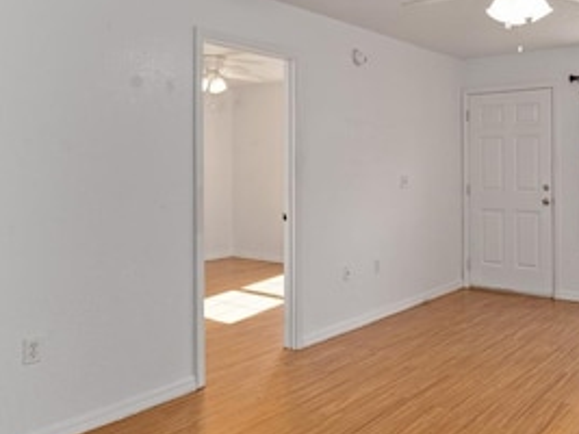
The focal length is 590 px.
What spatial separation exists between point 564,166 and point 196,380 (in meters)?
3.92

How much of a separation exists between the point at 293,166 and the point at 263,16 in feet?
3.50

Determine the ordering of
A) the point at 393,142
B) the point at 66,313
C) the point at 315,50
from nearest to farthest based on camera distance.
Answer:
the point at 66,313 → the point at 315,50 → the point at 393,142

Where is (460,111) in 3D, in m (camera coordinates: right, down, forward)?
(1.88, -1.15, 6.16)

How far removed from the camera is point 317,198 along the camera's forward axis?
181 inches

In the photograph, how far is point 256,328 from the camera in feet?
16.9

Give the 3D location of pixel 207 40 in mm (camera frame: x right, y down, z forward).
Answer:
(-476, -1103, 3776)

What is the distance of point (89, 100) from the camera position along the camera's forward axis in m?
3.29

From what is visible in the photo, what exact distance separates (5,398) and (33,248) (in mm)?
691

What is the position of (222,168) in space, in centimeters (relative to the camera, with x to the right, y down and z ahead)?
(-90, -74, 907)

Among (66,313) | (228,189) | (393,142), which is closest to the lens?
(66,313)

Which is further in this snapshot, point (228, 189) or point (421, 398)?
point (228, 189)

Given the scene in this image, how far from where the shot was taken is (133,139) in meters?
3.48

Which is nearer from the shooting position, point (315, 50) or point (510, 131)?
point (315, 50)

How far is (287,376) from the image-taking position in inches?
156

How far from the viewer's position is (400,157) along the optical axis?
17.7 ft

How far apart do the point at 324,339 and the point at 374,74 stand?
88.7 inches

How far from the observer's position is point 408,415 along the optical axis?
3.21 metres

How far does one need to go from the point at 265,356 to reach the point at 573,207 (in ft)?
10.8

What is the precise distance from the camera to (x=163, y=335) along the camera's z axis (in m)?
3.67

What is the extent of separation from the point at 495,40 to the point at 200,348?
11.9 ft

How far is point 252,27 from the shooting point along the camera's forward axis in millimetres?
4011

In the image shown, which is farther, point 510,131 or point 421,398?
point 510,131
